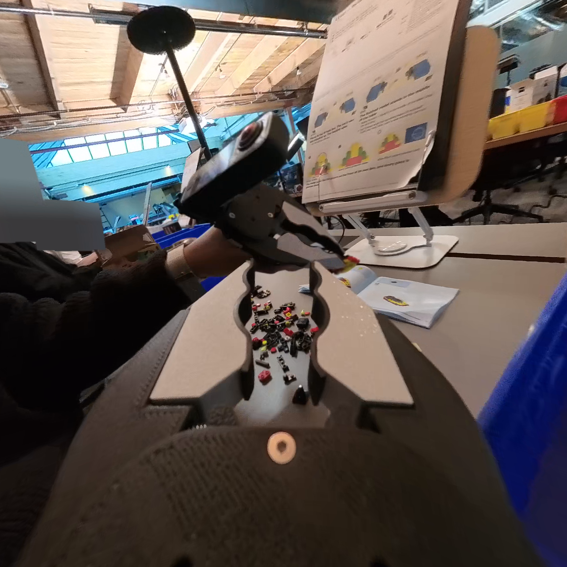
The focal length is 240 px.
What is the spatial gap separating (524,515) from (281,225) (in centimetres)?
28.7

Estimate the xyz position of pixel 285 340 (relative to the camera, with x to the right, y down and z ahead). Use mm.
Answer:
(3, 88, 367)

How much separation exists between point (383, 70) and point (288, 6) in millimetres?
3524

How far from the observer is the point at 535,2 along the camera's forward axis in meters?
3.735

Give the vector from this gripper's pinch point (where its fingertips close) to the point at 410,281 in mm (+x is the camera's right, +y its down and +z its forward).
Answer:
(219, 12, 258)

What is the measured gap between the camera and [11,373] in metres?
0.235

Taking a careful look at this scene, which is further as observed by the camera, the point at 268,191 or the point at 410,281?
the point at 410,281

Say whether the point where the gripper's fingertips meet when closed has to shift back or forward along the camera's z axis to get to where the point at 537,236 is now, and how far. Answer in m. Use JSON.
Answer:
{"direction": "forward", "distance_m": 0.277}

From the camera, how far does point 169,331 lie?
0.084 m

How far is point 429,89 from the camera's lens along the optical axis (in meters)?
0.365

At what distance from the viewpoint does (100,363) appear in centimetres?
27.5

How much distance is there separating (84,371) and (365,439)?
33.3 centimetres

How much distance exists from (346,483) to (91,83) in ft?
21.654

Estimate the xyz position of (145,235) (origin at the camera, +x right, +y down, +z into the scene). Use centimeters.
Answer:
(-38.0, -13.1, 65.4)

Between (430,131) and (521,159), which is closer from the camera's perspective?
(430,131)

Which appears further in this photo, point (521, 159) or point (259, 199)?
point (521, 159)

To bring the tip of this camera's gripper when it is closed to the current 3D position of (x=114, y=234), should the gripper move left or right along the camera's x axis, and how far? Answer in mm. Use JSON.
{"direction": "left", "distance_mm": 446}

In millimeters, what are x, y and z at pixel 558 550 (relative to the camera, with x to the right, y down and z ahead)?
(154, 149, 133)

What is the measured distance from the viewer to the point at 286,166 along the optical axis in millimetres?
2381

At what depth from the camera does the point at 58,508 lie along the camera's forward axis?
4.5 cm

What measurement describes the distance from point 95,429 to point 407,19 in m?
0.642

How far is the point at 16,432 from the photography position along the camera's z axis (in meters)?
0.215

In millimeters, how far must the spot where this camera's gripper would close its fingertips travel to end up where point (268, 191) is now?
136

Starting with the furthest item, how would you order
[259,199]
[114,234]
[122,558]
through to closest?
[114,234] → [259,199] → [122,558]

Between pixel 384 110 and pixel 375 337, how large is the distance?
1.606 ft

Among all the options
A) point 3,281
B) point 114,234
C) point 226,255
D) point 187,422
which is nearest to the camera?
point 187,422

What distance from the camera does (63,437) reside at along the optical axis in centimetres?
24.5
